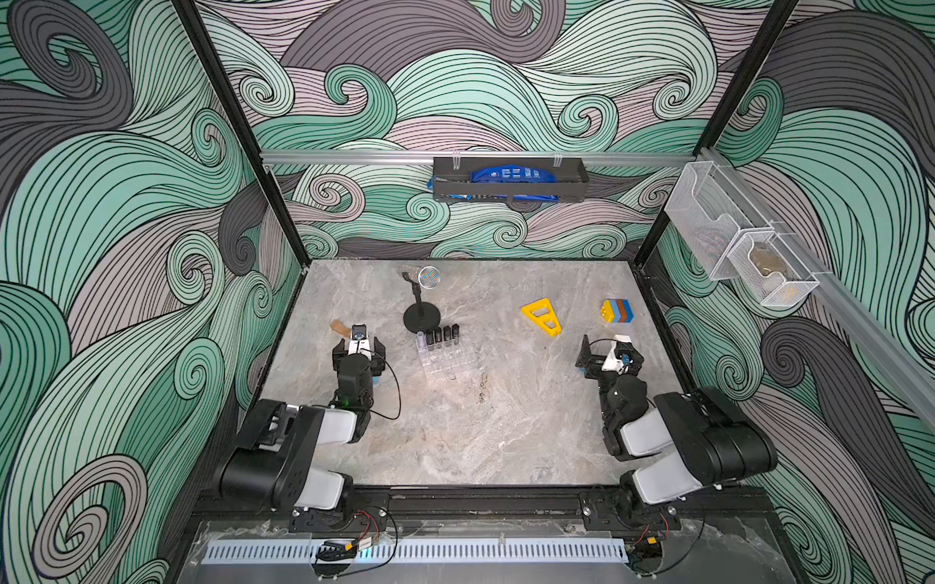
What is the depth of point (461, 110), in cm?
89.1
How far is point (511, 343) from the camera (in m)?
1.028
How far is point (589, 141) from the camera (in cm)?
96.0
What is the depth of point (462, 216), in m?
1.150
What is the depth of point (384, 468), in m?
0.808
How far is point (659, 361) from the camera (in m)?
0.980
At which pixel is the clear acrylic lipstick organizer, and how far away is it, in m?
(439, 359), 0.956 m
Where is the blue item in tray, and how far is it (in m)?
(510, 173), 0.945 m
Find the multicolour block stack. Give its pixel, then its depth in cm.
(612, 311), 107.1 cm
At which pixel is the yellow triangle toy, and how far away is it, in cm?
(543, 319), 105.7 cm
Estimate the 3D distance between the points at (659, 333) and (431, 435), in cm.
73.0
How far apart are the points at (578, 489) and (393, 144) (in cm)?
96.2
